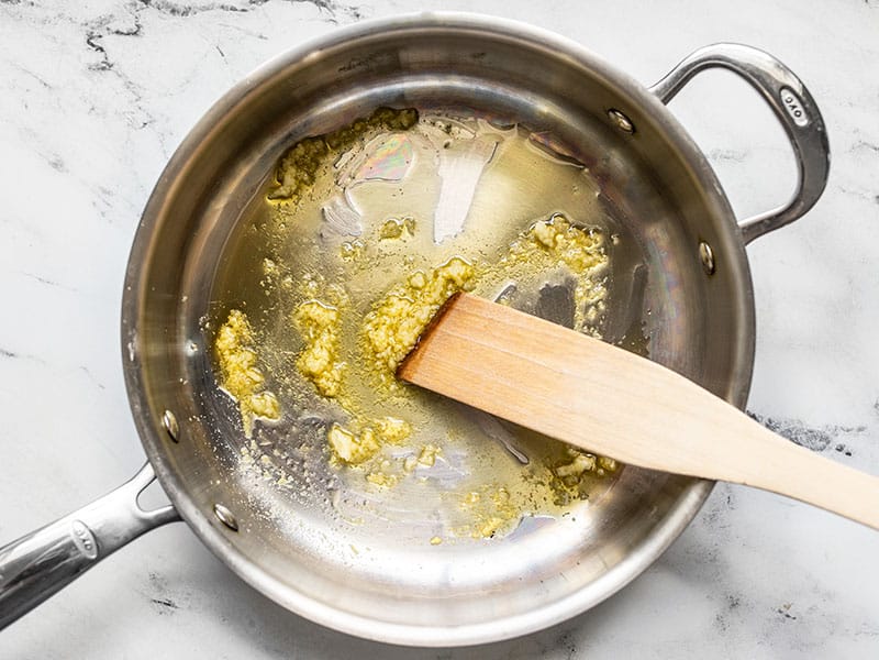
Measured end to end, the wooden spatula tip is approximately 4 cm.
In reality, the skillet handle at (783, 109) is 7 cm wide.
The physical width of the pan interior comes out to 27 cm.
